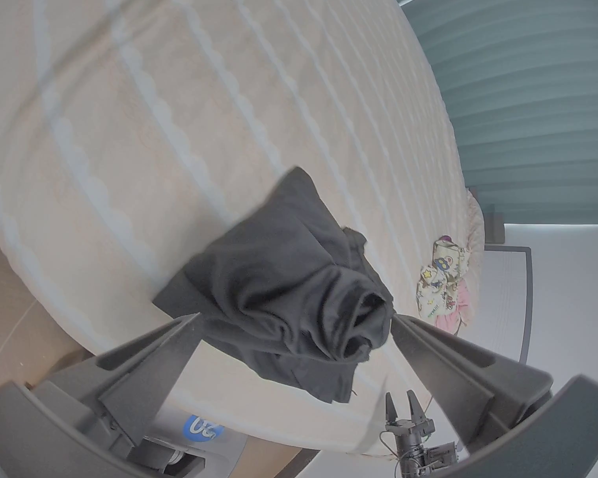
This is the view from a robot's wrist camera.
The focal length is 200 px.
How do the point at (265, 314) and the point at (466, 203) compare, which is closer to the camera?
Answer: Looks like the point at (265, 314).
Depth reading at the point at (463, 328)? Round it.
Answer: Depth: 96 cm.
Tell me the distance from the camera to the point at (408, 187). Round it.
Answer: 42 cm.
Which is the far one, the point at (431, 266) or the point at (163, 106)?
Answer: The point at (431, 266) is more distant.
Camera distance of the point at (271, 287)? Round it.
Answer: Roughly 16 cm.
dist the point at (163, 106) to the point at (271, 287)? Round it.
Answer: That's roughly 18 cm.
